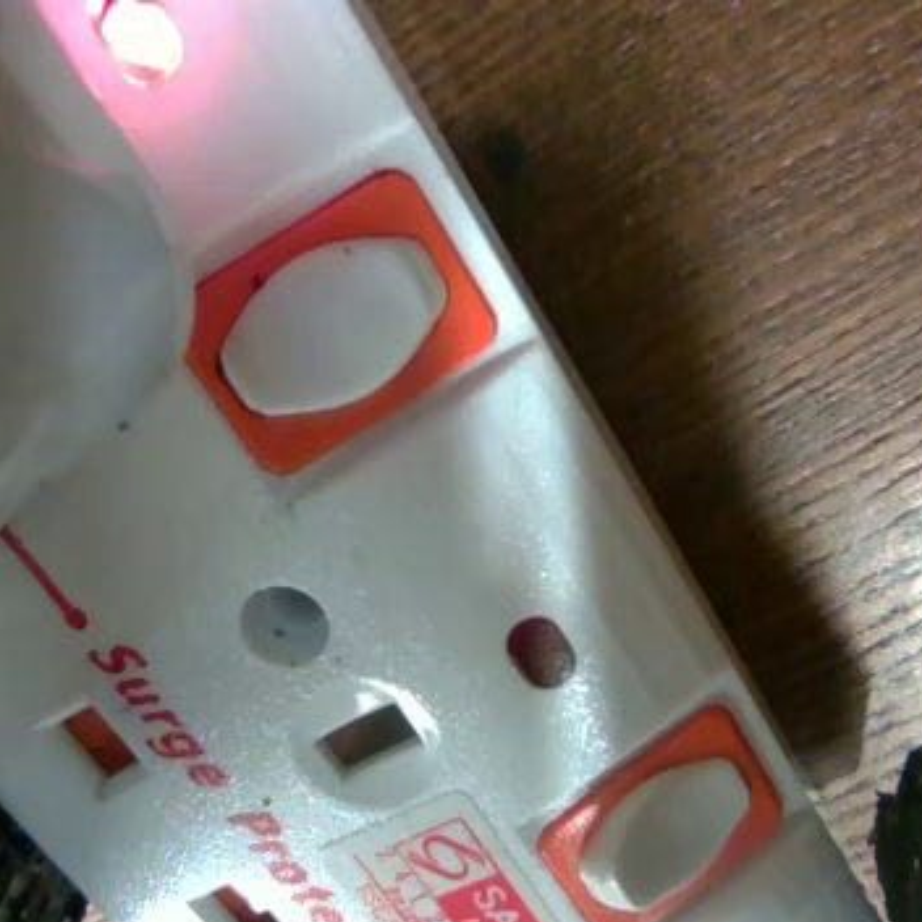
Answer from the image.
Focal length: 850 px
Up/down to aim the fingers at the white elongated power strip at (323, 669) (camera frame): up
the white elongated power strip lateral offset from jaws: left by 1.4 cm
